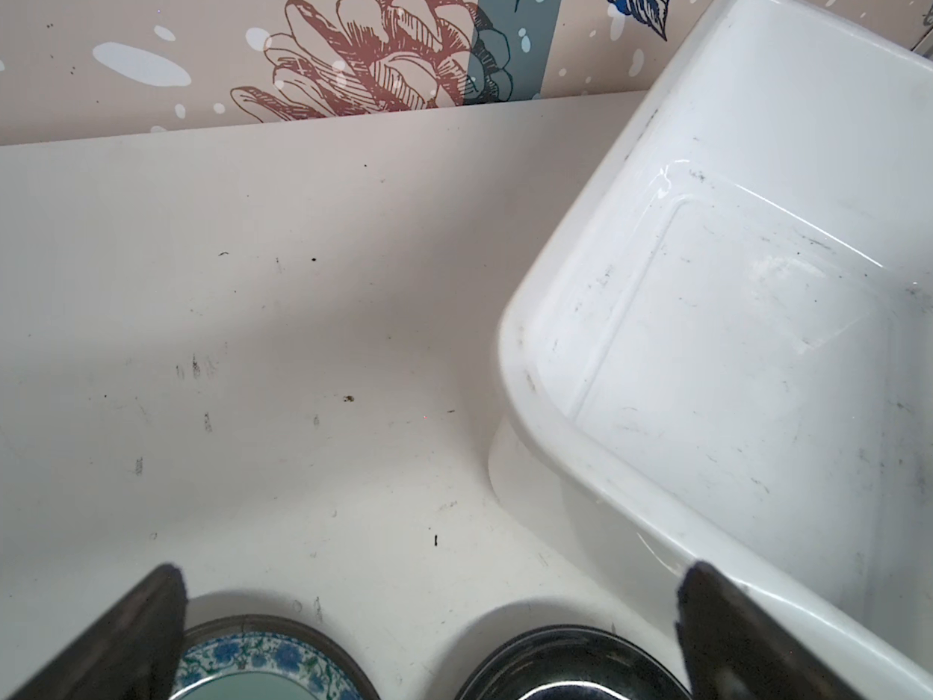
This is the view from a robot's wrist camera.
Question: Is the plastic bin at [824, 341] to the gripper's left or to its right?
Answer: Right

Question: Could you tell me how far to the left or right the teal plate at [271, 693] is from the fingers?
Answer: Left by 2.8 inches

Question: Along the line the hand is pointing, how far ahead of the fingertips does the teal plate lie?
Answer: 2.8 inches

Question: Report the distance the plastic bin lies ahead of the fingertips along the gripper's heading.
Answer: 10.8 inches

